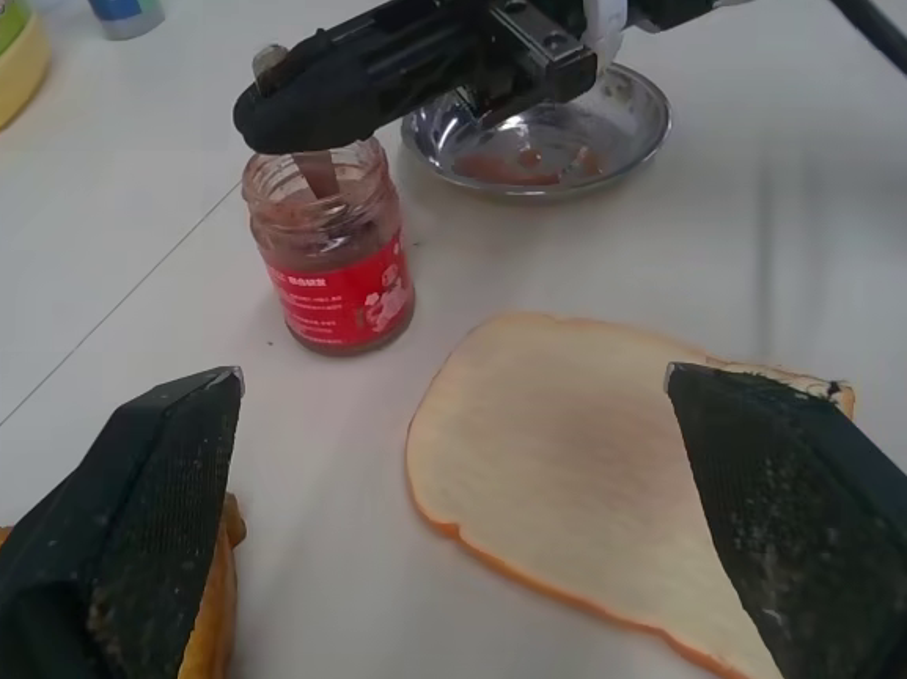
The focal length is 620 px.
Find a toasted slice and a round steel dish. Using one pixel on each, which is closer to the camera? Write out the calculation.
Toasted slice: at (549, 464), depth ~ 20.4 cm
Round steel dish: at (555, 150), depth ~ 33.8 cm
Depths: 20.4 < 33.8
Answer: toasted slice
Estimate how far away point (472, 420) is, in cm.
22.0
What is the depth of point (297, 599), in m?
0.195
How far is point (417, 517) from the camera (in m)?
0.208
